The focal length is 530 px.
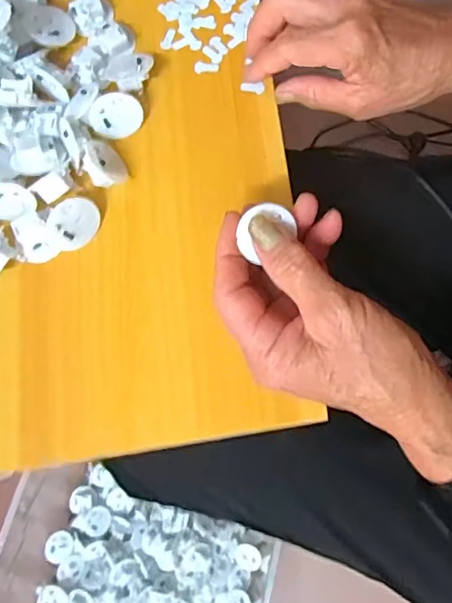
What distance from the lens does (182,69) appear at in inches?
13.98

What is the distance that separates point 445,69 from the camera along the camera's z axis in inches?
11.34

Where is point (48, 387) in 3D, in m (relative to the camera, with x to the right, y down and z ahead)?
(-0.095, 0.041, 0.332)

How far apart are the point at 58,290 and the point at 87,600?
1.842 feet

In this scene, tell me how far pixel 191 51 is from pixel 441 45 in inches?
6.83

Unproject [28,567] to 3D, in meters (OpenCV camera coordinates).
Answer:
(-0.236, 0.314, 0.804)

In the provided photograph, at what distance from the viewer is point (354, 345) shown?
25.3cm

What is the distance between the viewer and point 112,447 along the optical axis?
1.067ft

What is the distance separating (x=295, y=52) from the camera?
294mm

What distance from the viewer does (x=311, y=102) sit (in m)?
0.329

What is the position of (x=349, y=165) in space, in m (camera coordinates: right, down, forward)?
(0.096, -0.106, 0.385)

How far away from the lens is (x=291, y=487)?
361 millimetres

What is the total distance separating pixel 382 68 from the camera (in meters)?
0.283

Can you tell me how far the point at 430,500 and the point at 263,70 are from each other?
0.849 feet

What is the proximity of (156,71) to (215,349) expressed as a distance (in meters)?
0.194

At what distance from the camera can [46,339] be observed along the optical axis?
34.0 centimetres

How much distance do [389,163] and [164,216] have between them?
0.174m
